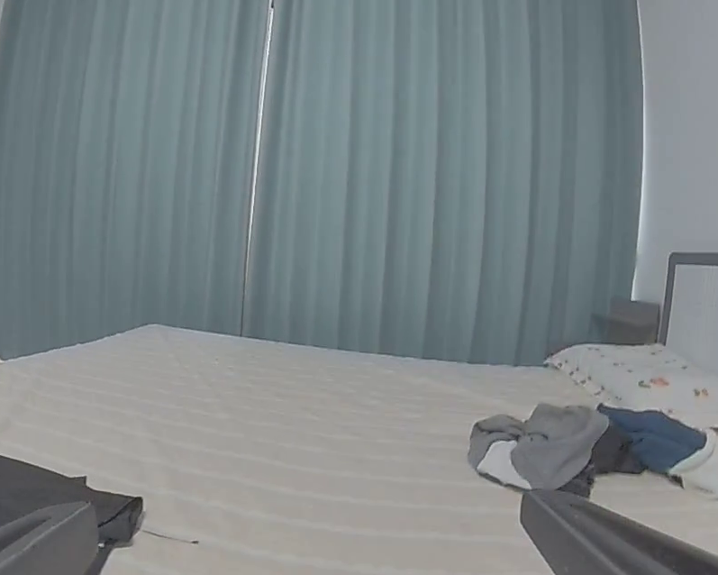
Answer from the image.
Which is further into the scene, the spot at pixel (614, 489) or the spot at pixel (117, 268)?
the spot at pixel (117, 268)

what is distance of the spot at pixel (117, 15) to the camera
1.95 metres

What's the z-distance of the spot at pixel (546, 314) from the camera?
1.98 metres

How far is the spot at pixel (643, 250) from where the picture was taken?
1.90 metres

